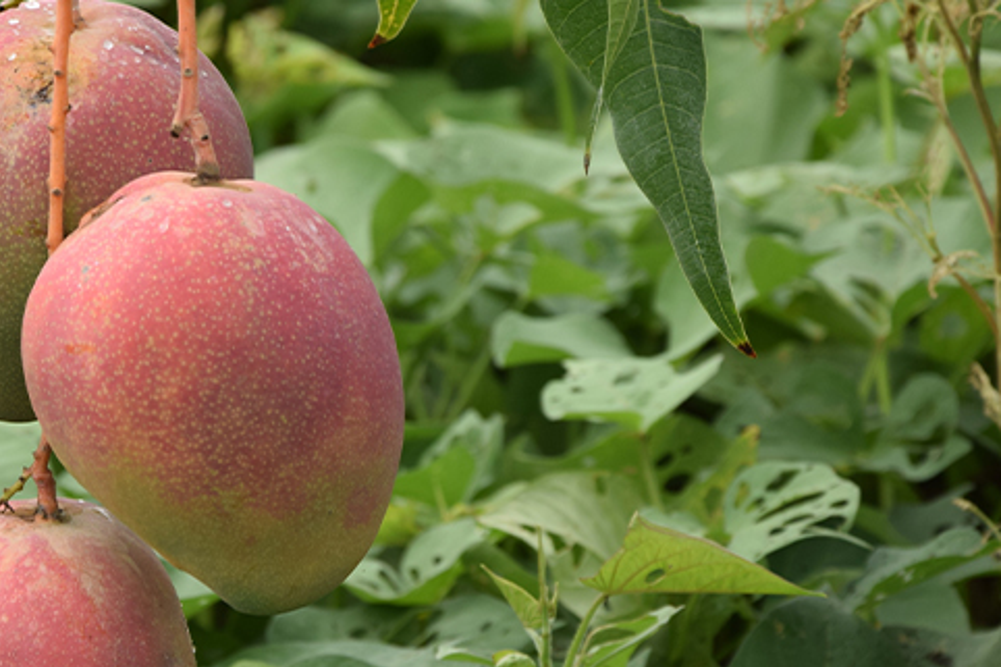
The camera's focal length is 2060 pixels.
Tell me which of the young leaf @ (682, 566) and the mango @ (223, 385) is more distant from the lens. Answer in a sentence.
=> Between the young leaf @ (682, 566) and the mango @ (223, 385), the object deeper in the scene is the young leaf.
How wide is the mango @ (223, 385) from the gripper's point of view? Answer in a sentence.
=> The width of the mango @ (223, 385) is 3.3 inches.
